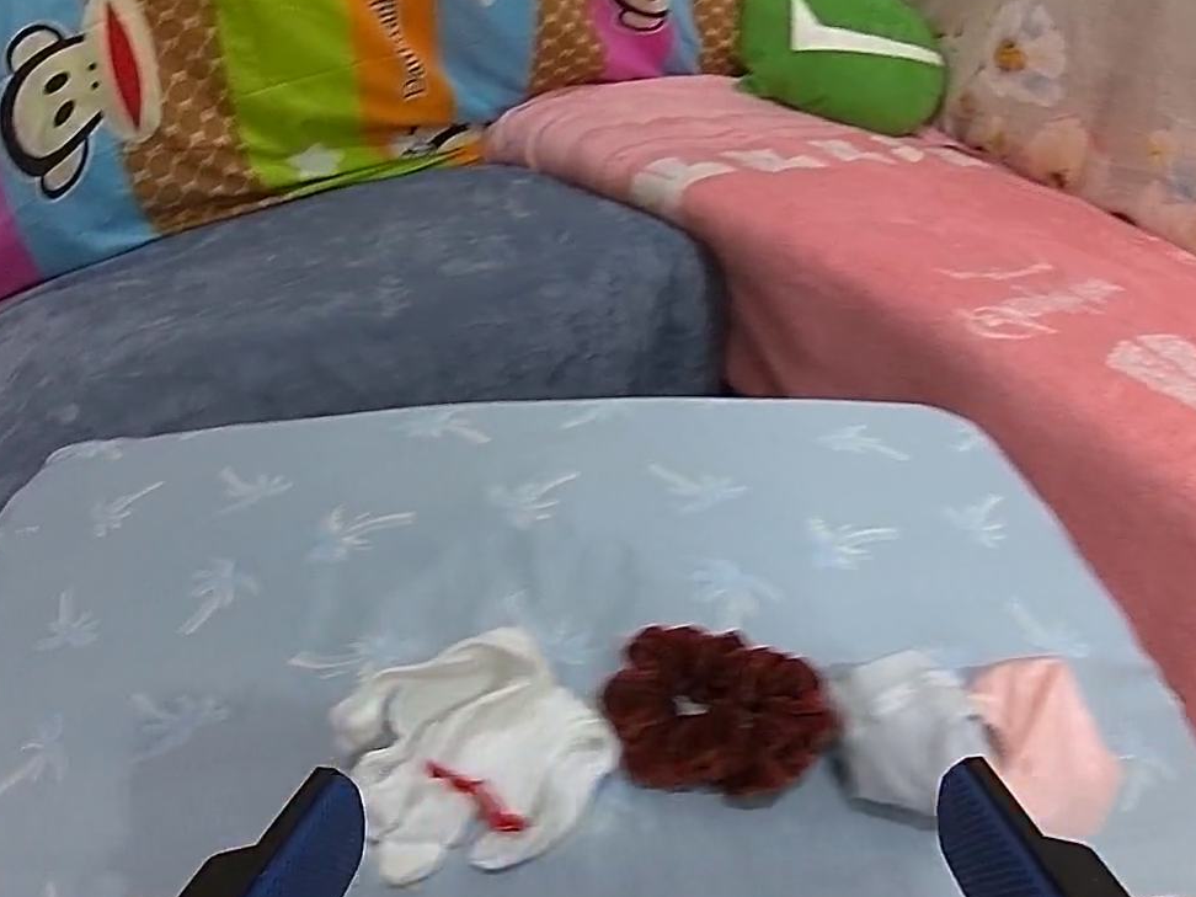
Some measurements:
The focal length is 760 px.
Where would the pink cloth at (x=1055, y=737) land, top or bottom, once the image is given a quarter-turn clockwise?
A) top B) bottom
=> B
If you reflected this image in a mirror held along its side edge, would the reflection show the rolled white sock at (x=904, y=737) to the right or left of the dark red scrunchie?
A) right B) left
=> B
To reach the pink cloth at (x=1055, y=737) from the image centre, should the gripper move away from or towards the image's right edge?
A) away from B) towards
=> B
